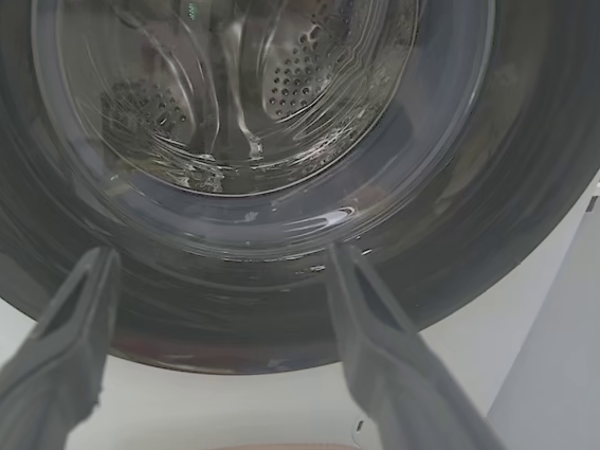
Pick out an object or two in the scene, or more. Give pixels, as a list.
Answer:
- door [251,70]

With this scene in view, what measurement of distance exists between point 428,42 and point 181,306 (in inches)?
10.76

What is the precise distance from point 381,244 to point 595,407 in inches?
22.24

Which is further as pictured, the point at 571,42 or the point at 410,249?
the point at 410,249

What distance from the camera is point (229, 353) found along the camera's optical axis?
422 millimetres

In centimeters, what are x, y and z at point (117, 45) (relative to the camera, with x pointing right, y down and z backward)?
(-12.6, -12.4, -34.6)

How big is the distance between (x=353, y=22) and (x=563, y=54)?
142 mm

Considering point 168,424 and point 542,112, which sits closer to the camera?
point 542,112

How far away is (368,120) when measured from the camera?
438 millimetres

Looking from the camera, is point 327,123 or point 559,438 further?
point 559,438

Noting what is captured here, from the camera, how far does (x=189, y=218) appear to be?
0.418m

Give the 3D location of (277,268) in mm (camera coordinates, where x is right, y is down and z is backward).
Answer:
(-20, 35, -415)

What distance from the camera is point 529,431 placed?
0.725m

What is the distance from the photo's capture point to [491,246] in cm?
41.4

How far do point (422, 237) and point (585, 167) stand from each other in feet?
0.403

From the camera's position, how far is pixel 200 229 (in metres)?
0.419

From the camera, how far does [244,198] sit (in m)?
0.438

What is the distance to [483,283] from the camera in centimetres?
42.7
